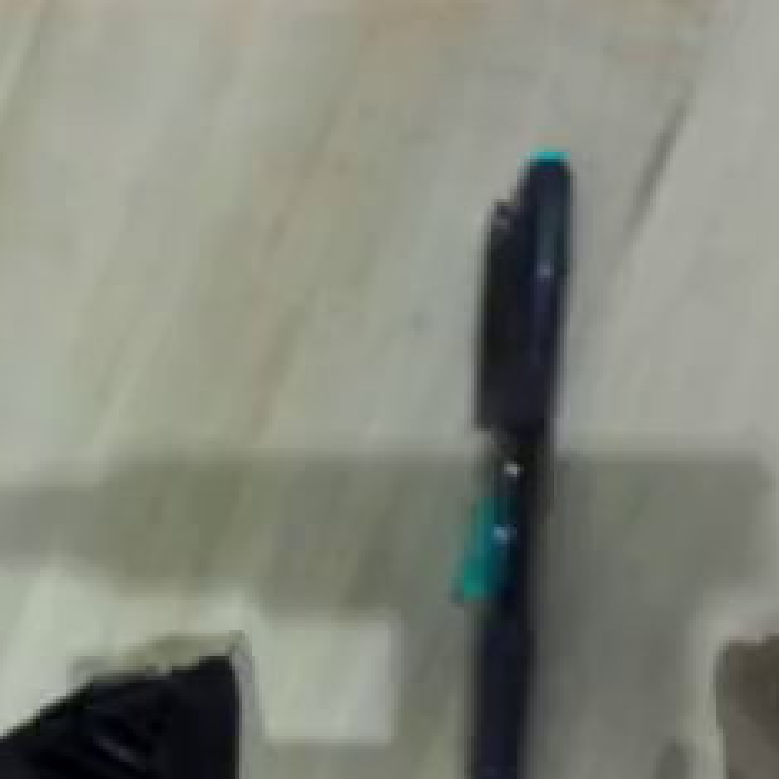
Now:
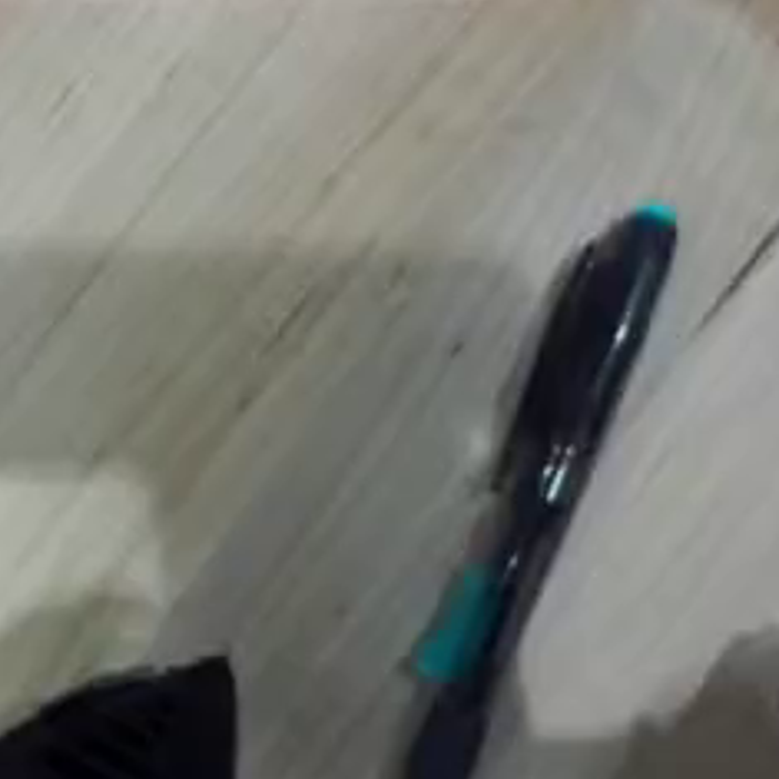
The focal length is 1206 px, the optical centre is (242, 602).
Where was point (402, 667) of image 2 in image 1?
[451, 596]
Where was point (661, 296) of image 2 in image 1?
[574, 222]
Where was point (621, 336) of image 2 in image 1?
[544, 273]
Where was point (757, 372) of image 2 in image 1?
[692, 256]
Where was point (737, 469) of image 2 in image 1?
[701, 342]
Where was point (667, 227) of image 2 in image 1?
[558, 166]
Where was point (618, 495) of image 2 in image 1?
[598, 389]
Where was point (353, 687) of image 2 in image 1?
[414, 624]
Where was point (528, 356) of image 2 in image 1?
[481, 310]
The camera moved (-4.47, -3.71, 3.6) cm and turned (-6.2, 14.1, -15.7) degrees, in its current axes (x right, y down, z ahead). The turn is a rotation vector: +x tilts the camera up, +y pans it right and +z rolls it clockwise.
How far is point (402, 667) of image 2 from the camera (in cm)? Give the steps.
In image 1: (451, 596)
Lens distortion: small
With the camera's turn undone = (451, 596) rotated by (6.2, -14.1, 15.7) degrees = (167, 483)
Shift in x = 167 - 402 = -235 px
Pixels from centre = 167 - 242 = -75 px
Depth = (focal length × move right - pixels from centre × move ahead) / shift = (1206 × (-4.47) - (-75) × 3.6) / (-235) = (-5390.82 - (-270)) / (-235) = -5120.82 / (-235) = 21.8 cm
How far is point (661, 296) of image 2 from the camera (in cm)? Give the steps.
In image 1: (574, 222)
Lens distortion: small
With the camera's turn undone = (574, 222) rotated by (6.2, -14.1, 15.7) degrees = (385, 160)
Shift in x = 385 - 661 = -276 px
Pixels from centre = 385 - 242 = 143 px
Depth = (focal length × move right - pixels from centre × move ahead) / shift = (1206 × (-4.47) - 143 × 3.6) / (-276) = (-5390.82 - 514.8) / (-276) = -5905.62 / (-276) = 21.4 cm
